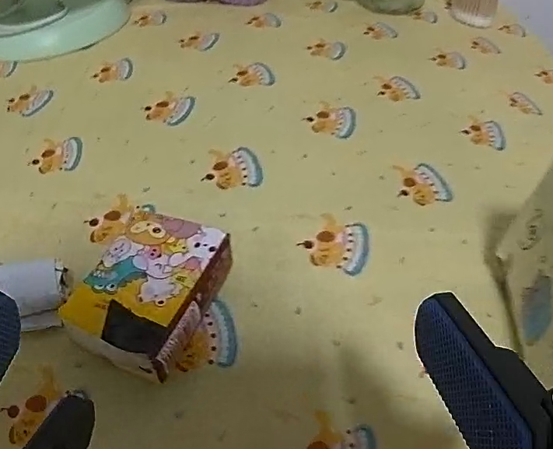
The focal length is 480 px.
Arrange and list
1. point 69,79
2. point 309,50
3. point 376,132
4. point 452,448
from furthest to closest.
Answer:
1. point 309,50
2. point 69,79
3. point 376,132
4. point 452,448

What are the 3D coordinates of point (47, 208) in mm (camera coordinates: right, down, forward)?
(-132, -7, 257)

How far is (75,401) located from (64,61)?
36.0 centimetres

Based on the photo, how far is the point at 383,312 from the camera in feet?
0.739

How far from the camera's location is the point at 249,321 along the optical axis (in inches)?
8.57

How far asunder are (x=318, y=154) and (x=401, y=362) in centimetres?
14.9

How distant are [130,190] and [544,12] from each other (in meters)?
0.651

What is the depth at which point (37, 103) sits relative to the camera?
33.2 cm

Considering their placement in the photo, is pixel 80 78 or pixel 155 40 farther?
pixel 155 40

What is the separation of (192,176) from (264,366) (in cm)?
13.1

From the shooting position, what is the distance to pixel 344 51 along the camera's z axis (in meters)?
0.412

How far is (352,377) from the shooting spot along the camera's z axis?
0.658 ft

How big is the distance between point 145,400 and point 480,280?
17.5 centimetres

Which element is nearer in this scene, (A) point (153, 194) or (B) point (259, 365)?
(B) point (259, 365)

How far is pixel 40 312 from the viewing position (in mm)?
204

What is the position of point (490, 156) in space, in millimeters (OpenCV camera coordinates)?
(153, -44, 315)

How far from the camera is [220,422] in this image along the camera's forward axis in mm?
183

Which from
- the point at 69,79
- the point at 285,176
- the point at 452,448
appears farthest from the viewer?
the point at 69,79

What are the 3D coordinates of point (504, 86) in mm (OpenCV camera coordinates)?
(211, -117, 388)

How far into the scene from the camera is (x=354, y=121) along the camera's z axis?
1.095 feet

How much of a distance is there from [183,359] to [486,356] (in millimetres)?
142

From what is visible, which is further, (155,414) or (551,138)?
(551,138)

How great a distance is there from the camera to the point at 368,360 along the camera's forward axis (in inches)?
8.14
